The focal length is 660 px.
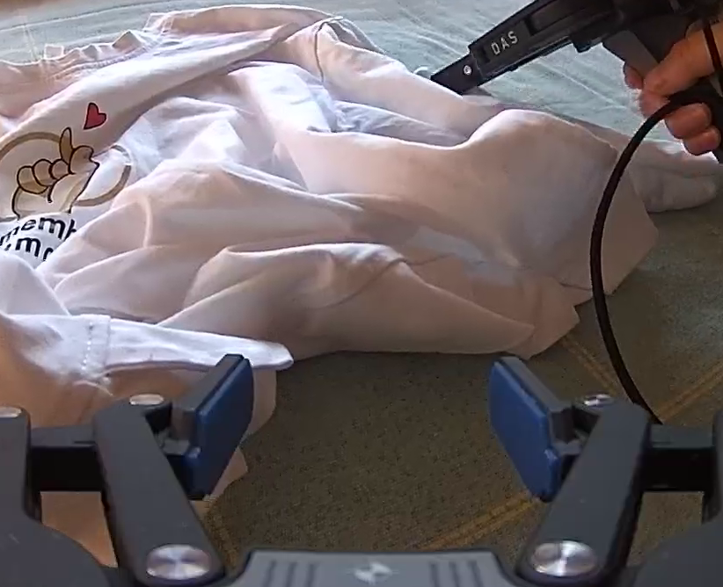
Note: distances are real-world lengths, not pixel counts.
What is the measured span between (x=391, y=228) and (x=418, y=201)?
15 mm

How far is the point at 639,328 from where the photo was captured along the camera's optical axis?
0.279 meters

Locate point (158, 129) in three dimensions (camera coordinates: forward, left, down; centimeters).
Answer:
(33.9, 11.1, -8.8)

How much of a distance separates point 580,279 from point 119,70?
28.4cm

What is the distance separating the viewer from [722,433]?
83 millimetres

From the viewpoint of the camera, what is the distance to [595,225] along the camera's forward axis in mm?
261

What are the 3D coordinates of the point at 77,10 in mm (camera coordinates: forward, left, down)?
(499, 252, -242)

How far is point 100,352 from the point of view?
0.506ft

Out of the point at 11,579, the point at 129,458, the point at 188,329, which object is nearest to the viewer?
the point at 11,579

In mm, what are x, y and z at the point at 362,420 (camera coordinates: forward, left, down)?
(225, 0, 44)

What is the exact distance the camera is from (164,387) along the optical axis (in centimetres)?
16.0

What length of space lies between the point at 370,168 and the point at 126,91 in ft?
0.608

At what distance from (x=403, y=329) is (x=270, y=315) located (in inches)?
1.86

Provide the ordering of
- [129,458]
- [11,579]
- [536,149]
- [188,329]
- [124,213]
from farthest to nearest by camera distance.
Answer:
[536,149] → [124,213] → [188,329] → [129,458] → [11,579]

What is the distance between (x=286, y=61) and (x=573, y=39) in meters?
0.209

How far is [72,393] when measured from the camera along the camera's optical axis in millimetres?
144

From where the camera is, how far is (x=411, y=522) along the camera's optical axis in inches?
7.79

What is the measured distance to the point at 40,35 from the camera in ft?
1.490

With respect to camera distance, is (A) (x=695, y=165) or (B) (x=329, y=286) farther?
(A) (x=695, y=165)

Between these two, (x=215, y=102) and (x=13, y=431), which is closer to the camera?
(x=13, y=431)

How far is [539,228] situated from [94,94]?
0.809ft

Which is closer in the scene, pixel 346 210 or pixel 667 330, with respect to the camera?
pixel 346 210

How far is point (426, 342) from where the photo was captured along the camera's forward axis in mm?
232
